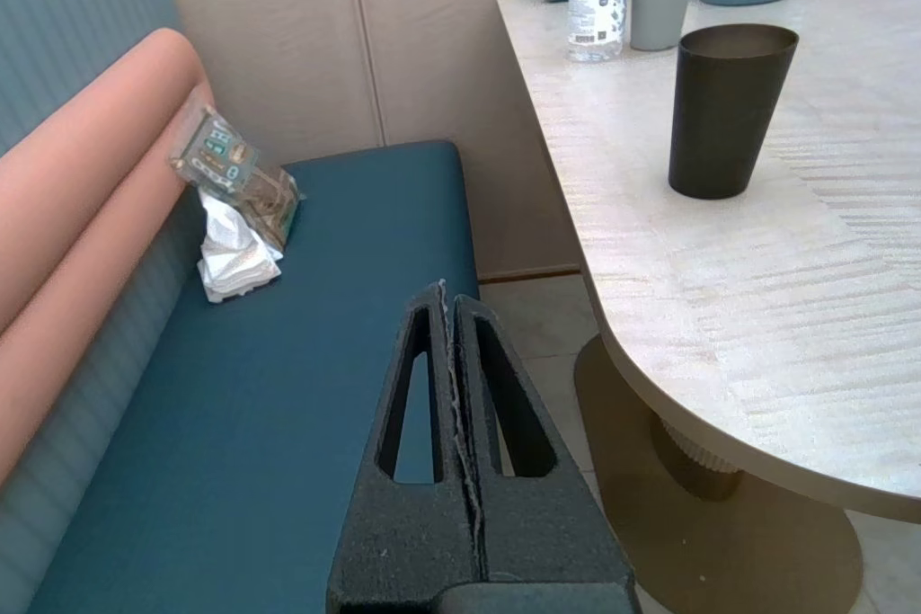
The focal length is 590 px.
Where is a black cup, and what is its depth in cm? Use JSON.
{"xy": [707, 117], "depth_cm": 42.7}
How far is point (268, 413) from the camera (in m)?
0.793
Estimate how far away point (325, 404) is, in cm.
78.6
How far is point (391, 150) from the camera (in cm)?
135.3
